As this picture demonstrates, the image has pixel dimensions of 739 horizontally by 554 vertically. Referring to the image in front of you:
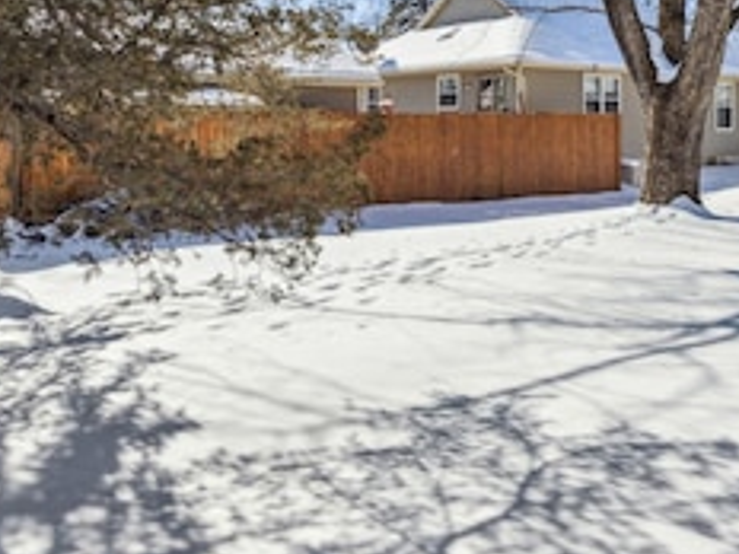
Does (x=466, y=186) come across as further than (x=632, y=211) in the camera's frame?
Yes

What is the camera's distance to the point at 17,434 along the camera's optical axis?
5.08m

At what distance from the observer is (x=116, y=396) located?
18.3 feet

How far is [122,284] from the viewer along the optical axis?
9.24 metres

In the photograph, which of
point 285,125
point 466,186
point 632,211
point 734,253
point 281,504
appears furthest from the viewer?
point 466,186

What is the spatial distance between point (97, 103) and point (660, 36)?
10458 mm

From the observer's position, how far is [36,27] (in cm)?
402

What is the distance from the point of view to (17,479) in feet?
14.6

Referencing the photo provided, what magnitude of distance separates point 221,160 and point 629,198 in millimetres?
12863

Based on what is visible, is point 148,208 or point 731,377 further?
point 731,377

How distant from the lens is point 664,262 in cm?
871

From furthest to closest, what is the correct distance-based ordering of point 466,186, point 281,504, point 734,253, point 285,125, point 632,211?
point 466,186 > point 632,211 > point 734,253 > point 285,125 > point 281,504

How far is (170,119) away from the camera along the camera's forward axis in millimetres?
4332

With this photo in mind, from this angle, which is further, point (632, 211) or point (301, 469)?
point (632, 211)

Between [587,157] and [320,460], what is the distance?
14014 mm

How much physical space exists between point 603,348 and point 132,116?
10.3 ft

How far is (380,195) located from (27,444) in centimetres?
1125

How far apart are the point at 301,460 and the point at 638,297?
3.76 meters

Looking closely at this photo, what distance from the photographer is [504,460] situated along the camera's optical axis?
4.23 m

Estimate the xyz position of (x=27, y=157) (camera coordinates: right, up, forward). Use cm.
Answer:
(-151, 57, 474)

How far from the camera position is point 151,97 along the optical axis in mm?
4254

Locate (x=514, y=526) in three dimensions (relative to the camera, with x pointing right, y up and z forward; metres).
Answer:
(0.54, -0.90, 3.59)

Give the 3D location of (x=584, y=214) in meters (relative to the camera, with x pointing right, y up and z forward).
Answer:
(3.03, 0.87, 13.21)
